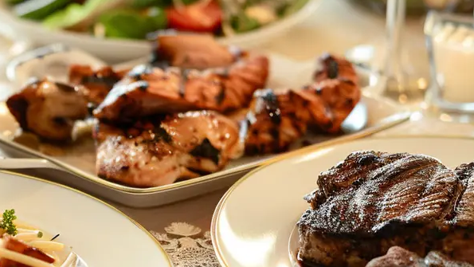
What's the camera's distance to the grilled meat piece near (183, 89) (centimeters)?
Depth: 97.7 cm.

